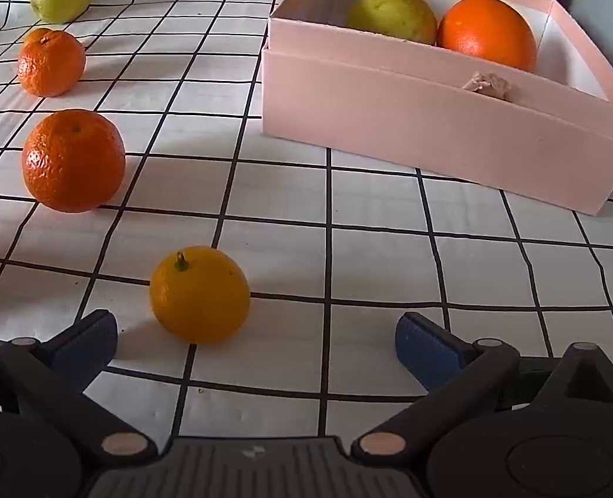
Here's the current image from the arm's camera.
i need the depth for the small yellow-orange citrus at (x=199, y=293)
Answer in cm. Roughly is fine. approximately 13 centimetres
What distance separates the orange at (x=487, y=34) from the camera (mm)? approximately 232 millimetres
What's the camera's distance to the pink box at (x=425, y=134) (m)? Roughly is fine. approximately 0.21 metres
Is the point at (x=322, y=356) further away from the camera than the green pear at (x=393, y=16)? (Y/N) N
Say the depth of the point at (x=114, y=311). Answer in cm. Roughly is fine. approximately 16 centimetres
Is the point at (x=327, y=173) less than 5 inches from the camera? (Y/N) N
